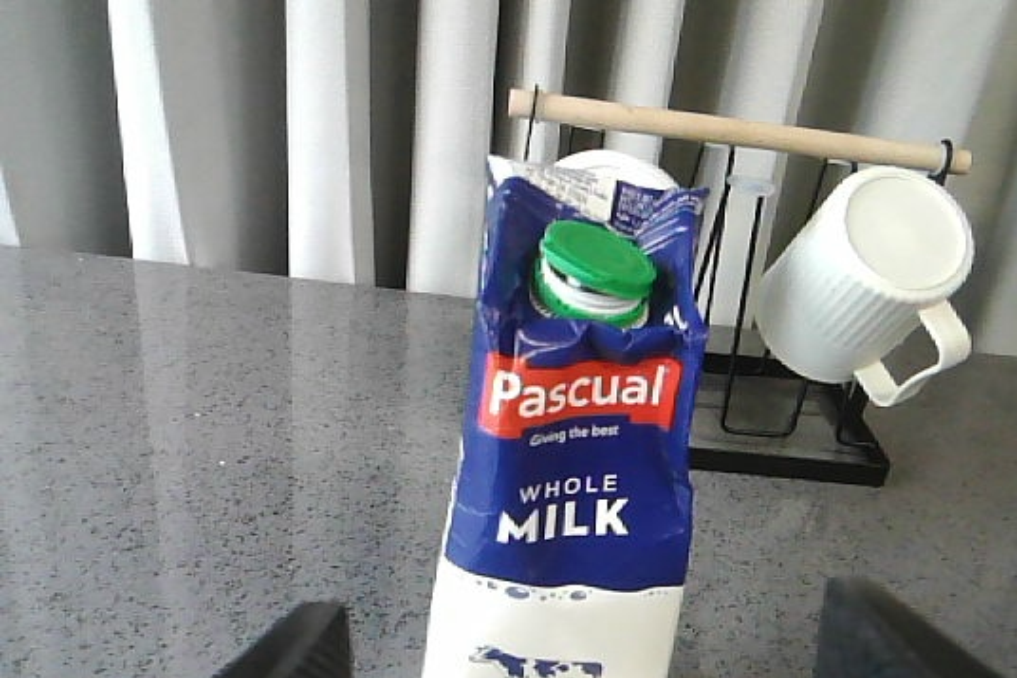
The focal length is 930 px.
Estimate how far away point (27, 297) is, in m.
0.583
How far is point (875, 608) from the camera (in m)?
0.100
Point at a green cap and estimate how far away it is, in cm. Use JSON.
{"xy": [583, 251], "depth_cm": 22.8}
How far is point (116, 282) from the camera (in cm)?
61.9
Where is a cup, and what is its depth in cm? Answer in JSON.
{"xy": [875, 266], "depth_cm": 43.7}
